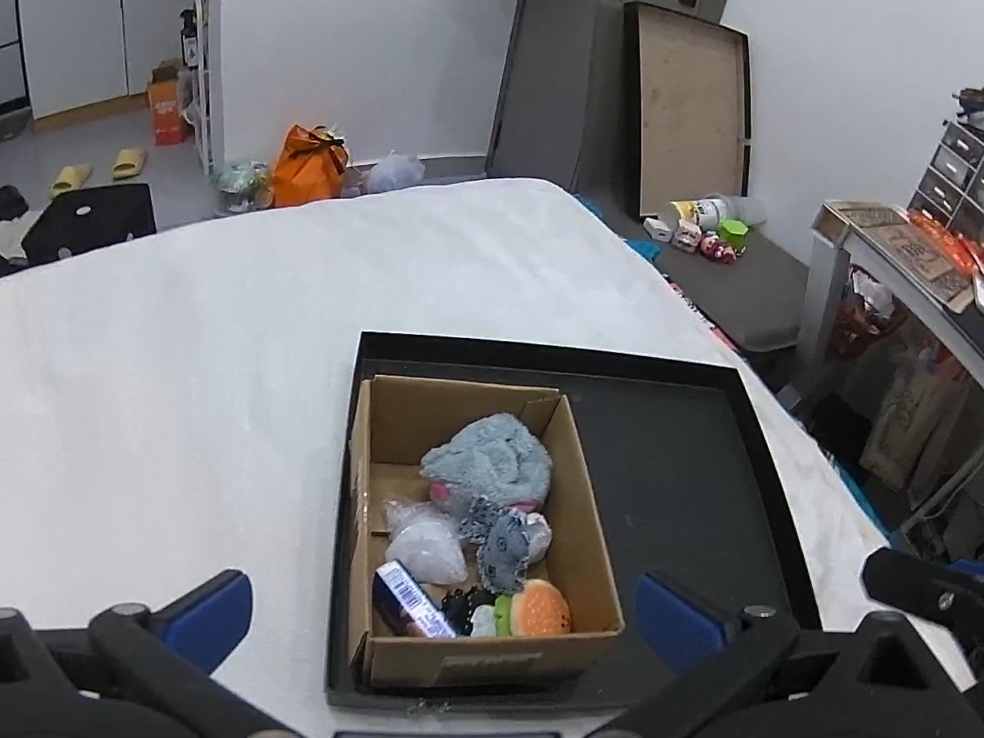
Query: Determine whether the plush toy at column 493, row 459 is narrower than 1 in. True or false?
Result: False.
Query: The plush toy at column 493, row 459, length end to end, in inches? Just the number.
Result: 3.8
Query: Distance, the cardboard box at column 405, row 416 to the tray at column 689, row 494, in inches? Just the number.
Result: 10.9
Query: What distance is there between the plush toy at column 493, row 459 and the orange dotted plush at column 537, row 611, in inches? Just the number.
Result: 4.4
